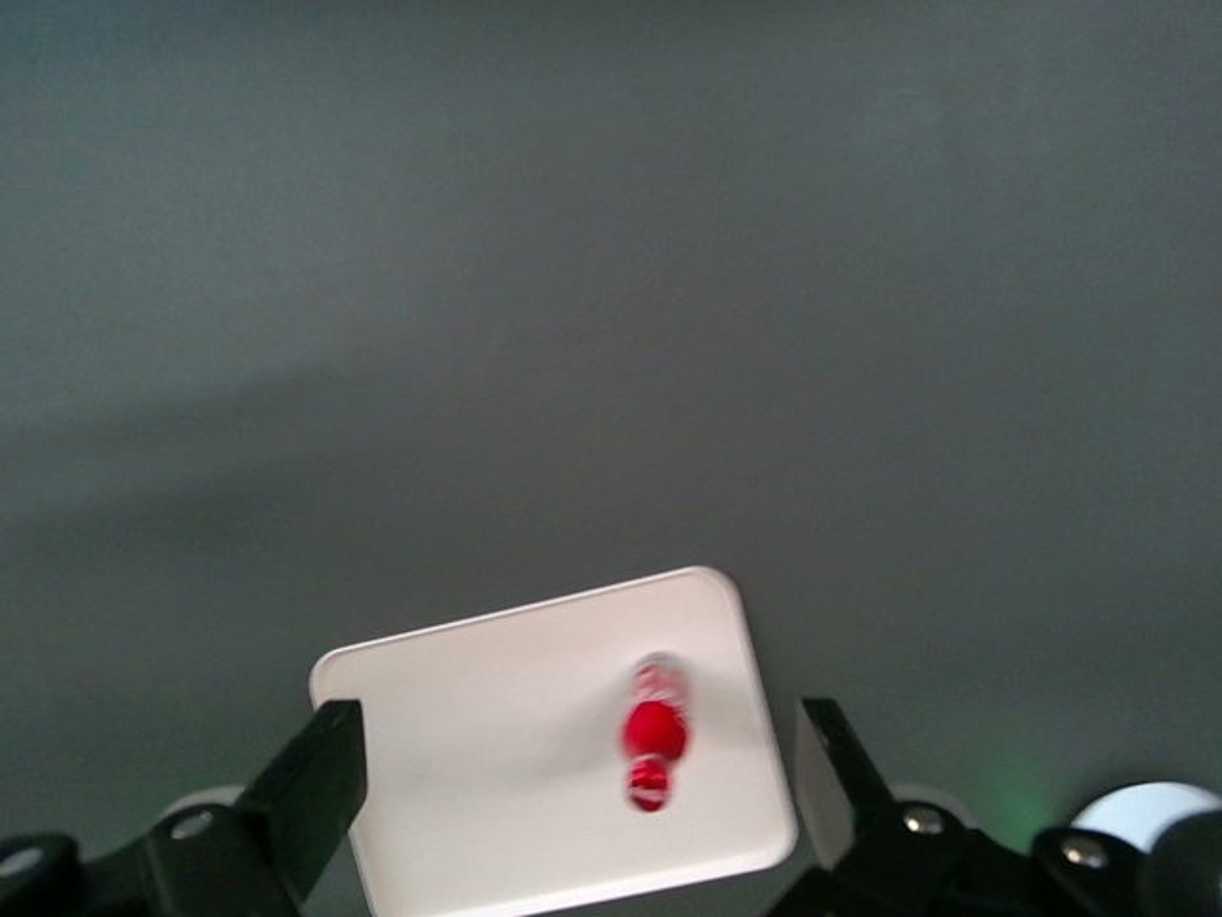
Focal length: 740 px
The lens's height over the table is 60.4 cm.
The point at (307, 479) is 0.0 cm above the table.
